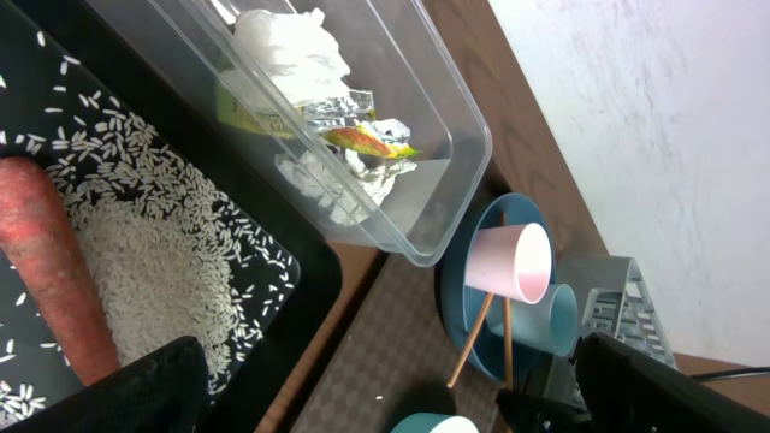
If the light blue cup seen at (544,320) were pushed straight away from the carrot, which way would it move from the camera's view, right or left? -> Right
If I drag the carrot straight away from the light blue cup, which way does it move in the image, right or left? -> Left
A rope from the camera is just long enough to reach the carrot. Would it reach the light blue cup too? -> No
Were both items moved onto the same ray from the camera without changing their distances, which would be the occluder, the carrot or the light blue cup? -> The carrot
